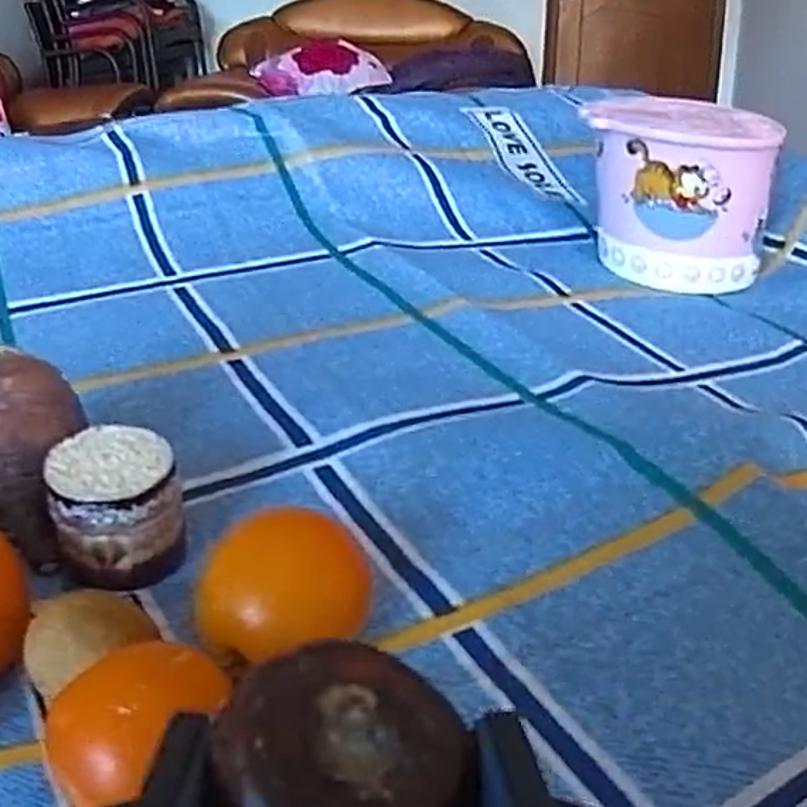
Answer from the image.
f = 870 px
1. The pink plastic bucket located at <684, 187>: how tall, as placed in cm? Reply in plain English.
It's 7.6 centimeters tall.
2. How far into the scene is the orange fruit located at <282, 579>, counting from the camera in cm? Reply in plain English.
Its depth is about 17.4 centimeters.
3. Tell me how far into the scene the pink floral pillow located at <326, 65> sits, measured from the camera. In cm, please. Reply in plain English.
Close to 310.5 centimeters.
